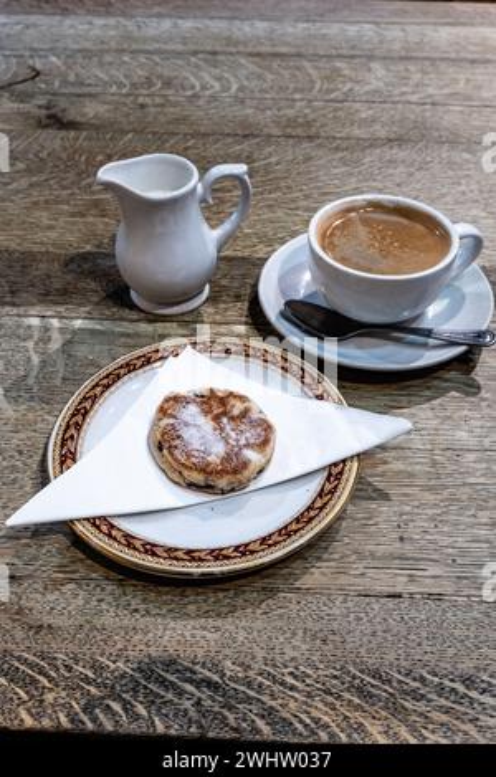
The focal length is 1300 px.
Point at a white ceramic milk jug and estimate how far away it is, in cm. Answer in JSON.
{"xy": [169, 228], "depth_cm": 81.6}
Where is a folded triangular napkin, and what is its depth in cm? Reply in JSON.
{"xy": [152, 490], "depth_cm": 70.9}
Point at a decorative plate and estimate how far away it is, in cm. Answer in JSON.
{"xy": [207, 523], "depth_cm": 69.8}
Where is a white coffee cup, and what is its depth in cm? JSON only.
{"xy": [389, 286], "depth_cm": 78.4}
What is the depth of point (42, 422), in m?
0.775
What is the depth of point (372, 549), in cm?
70.7
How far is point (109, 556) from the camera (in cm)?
68.0
